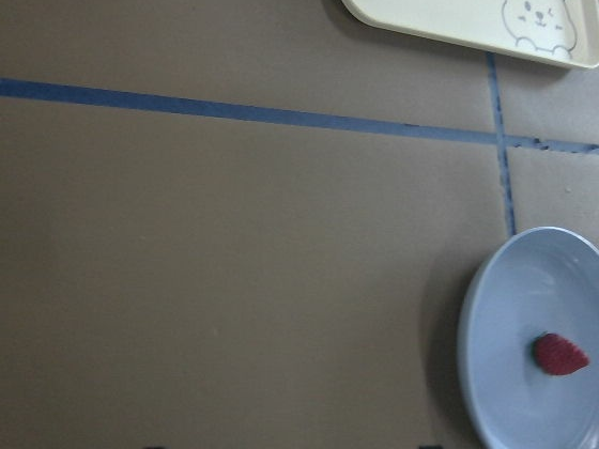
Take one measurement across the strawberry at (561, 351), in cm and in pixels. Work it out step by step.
Actual size ~ 3.1 cm
Opposite edges: (543, 370), (571, 342)
Size in the image = sqrt((571 - 543)**2 + (370 - 342)**2) = 40 px
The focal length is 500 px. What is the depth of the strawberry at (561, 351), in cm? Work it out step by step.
Distance = focal length * actual size / size in the image = 500 * 3.1 / 40 = 38.8 cm
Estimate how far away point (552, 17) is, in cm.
47.0
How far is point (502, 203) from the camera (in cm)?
40.9
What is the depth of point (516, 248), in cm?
38.4
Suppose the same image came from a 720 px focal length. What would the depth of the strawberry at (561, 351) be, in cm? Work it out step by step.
Distance = focal length * actual size / size in the image = 720 * 3.1 / 40 = 55.8 cm
